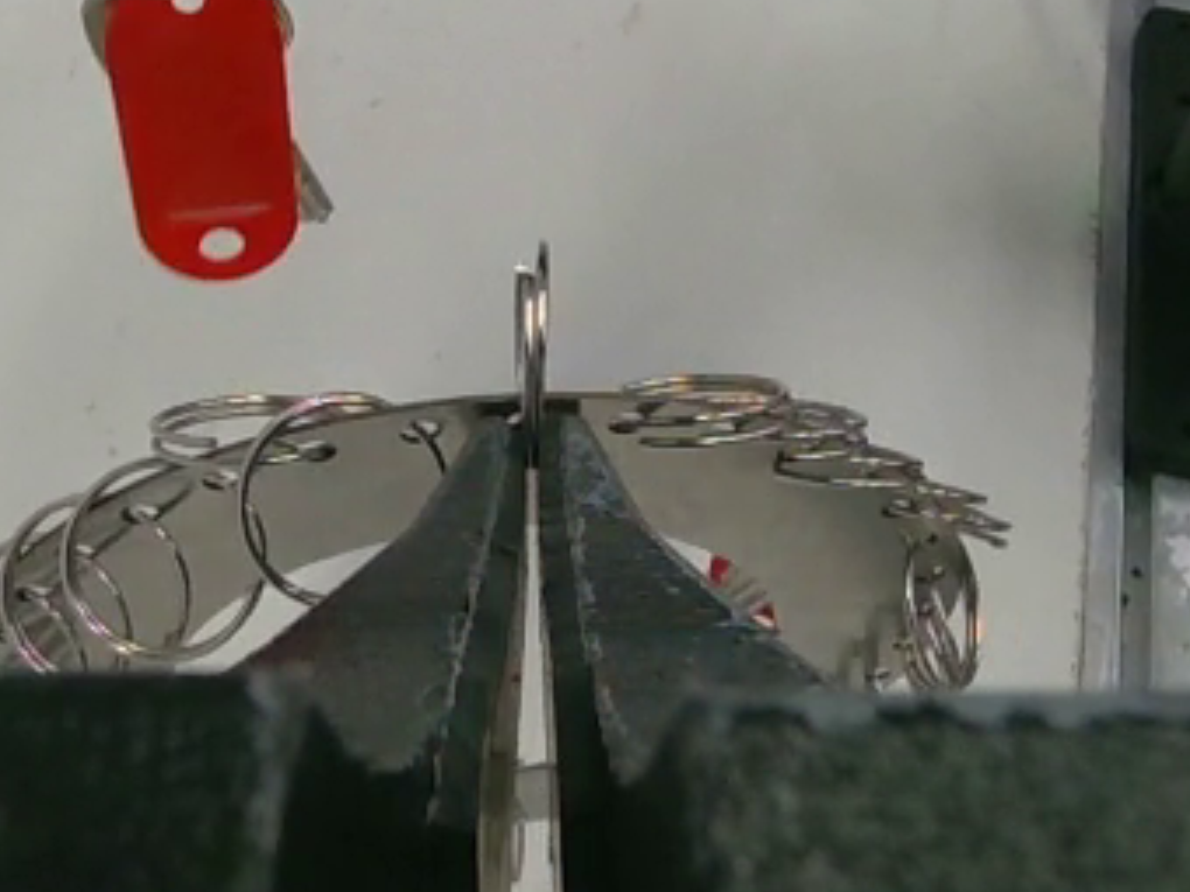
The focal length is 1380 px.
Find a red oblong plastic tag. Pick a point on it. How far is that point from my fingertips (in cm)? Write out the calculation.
Where the fingertips would meet: at (541, 446), depth ~ 14.9 cm
Red oblong plastic tag: at (194, 36), depth ~ 16.9 cm
Forward = object depth - fingertip depth = 16.9 - 14.9 = 2.0 cm
Right of the fingertips ~ -4.3 cm
Down from the fingertips ~ -4.8 cm
Distance = sqrt(forward**2 + right**2 + down**2) = sqrt(2.0**2 + (-4.3)**2 + (-4.8)**2) = 6.7 cm
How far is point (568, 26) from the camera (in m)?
0.49
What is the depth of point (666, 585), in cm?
9.6
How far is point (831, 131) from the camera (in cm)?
46.2
